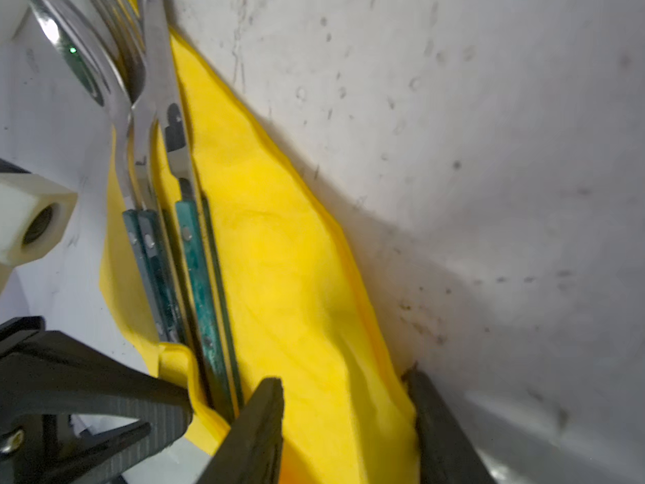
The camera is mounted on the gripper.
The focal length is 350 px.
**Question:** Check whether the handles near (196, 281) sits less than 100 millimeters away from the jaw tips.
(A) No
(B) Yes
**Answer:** (B) Yes

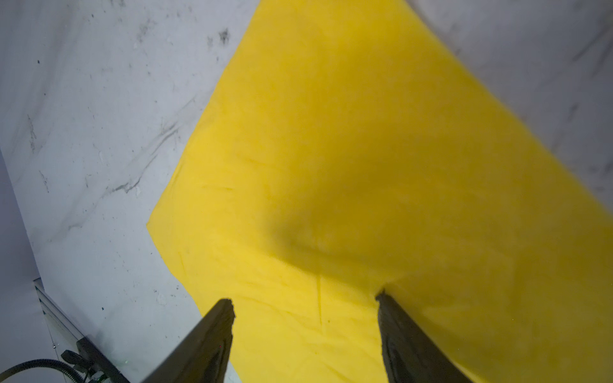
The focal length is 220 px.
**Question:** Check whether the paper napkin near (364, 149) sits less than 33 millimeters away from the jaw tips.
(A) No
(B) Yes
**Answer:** (A) No

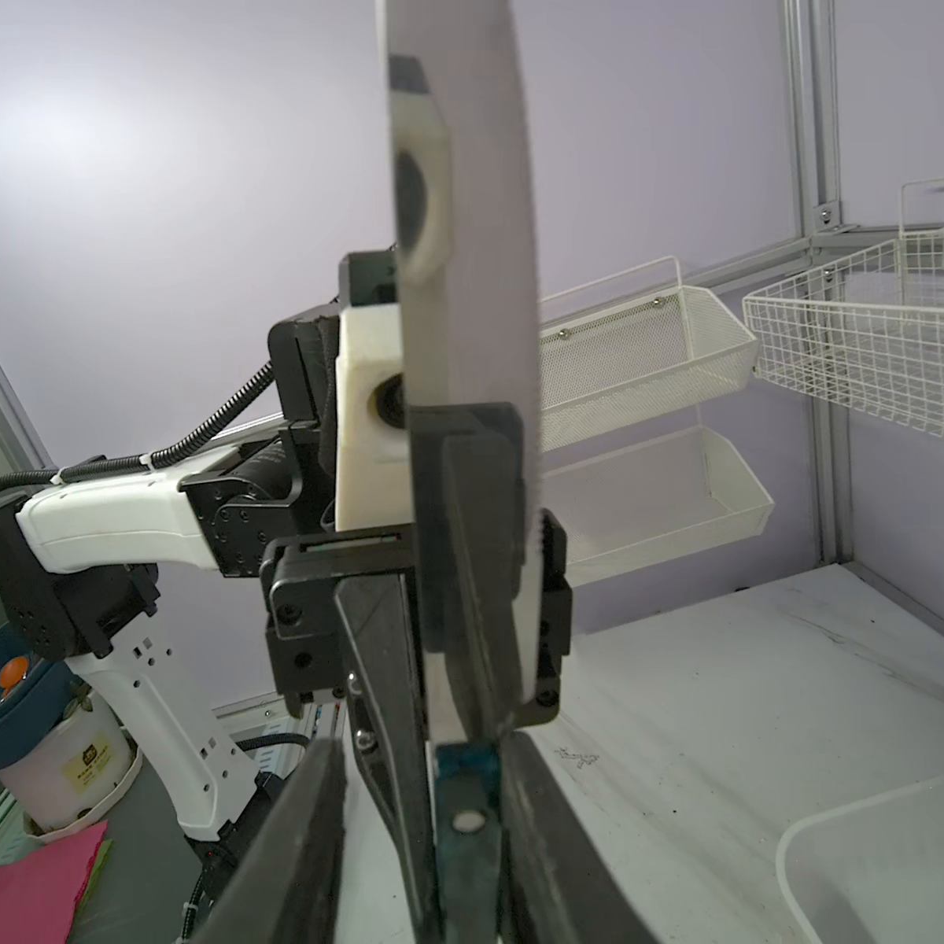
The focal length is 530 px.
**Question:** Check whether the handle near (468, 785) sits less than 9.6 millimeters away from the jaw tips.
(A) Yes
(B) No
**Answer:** (B) No

